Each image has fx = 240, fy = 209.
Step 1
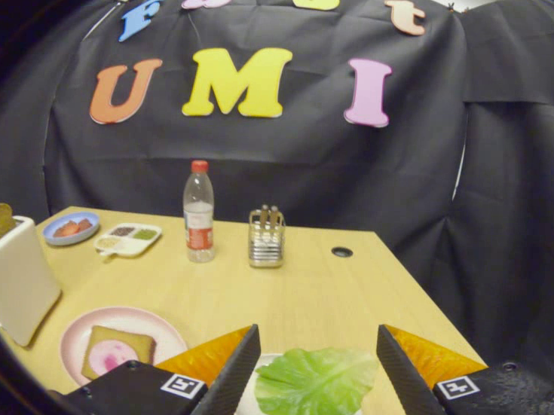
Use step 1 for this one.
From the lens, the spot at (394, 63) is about 26.4 inches away.
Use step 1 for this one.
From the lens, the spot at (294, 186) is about 33.3 inches away.
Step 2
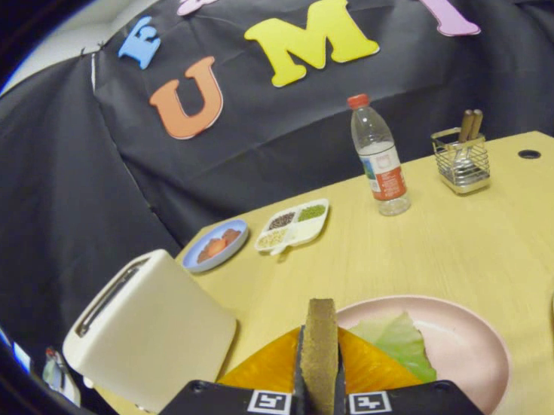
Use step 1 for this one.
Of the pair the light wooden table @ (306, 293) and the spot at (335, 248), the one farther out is the spot at (335, 248).
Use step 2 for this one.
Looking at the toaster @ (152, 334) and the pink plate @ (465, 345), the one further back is the toaster.
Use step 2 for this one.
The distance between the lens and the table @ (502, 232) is 8.4 inches.
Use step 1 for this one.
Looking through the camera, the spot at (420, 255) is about 33.4 inches away.
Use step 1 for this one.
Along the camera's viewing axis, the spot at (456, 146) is 27.2 inches out.
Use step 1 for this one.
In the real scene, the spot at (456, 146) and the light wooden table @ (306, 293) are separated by 31.5 inches, point to point.
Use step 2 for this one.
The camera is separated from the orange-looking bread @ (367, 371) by 3.0 inches.
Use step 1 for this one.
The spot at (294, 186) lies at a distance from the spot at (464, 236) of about 25.9 inches.
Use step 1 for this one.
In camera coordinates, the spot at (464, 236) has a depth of 26.4 inches.
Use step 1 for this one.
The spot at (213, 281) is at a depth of 17.2 inches.
